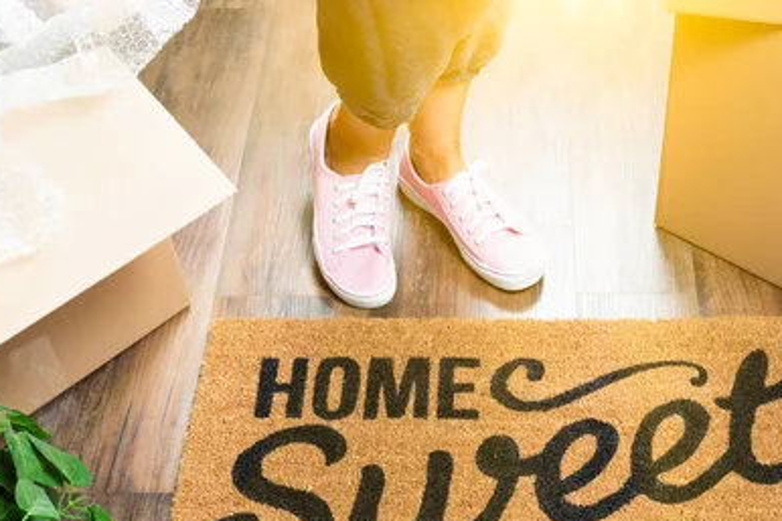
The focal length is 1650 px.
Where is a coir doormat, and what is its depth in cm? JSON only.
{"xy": [525, 501], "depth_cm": 162.8}
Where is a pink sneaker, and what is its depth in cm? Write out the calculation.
Location: (351, 226)
Opposite edges: (327, 110), (369, 307)
Apparent size = sqrt((369 - 327)**2 + (307 - 110)**2) = 201 px
True size ~ 22.0 cm
Depth = focal length * true size / apparent size = 1650 * 22.0 / 201 = 180.6 cm
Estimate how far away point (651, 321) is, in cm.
177.8
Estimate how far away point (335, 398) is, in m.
1.70
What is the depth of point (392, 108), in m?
1.58
